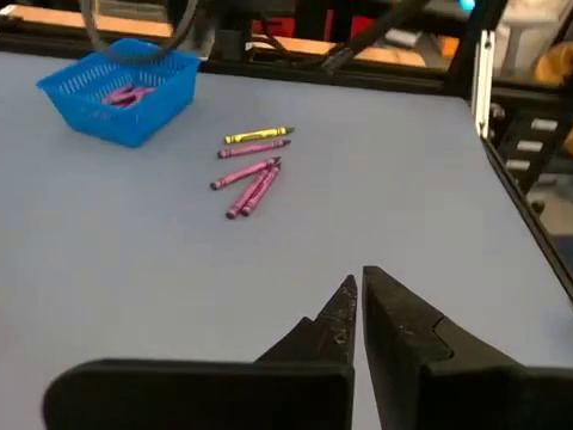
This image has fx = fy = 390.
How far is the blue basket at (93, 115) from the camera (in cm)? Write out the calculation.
Physical size ≈ 15.4 cm
Edge pixels: (52, 100), (191, 98)
Size in the image = √((191 − 52)² + (100 − 98)²) = 139 px
Distance from the camera = focal length × physical size / size in the image = 390 × 15.4 / 139 = 43.2 cm
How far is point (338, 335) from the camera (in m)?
0.066
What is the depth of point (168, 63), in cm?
50.1
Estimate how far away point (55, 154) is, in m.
0.410
